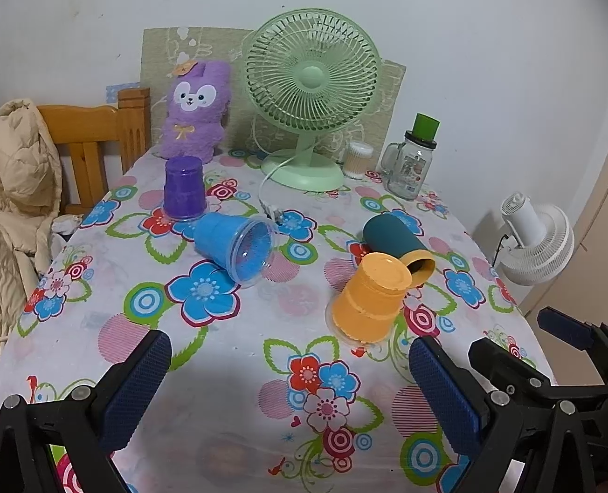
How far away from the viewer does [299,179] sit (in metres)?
0.529

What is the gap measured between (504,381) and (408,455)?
0.489 ft

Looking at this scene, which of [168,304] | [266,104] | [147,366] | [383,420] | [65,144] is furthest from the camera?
[65,144]

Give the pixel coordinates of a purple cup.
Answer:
(183,187)

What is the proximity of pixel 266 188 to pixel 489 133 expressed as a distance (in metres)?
0.666

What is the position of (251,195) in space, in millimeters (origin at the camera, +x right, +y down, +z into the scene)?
(-89, -88, 481)

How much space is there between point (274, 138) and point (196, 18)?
34.2cm

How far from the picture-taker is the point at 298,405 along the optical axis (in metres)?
0.220

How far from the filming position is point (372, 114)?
61.8cm

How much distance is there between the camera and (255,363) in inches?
9.64

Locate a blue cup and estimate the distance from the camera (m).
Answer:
[234, 246], 0.283 m

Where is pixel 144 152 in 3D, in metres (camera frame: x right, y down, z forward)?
(-0.362, -0.218, 0.557)

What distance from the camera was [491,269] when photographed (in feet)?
1.527

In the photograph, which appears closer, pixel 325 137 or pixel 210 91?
pixel 210 91

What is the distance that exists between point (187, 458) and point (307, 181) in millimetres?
475

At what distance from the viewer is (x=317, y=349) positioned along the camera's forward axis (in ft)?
0.890

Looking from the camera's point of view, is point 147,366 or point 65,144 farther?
point 65,144

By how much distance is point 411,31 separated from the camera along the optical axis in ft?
1.605

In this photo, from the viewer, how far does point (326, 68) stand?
0.362 meters
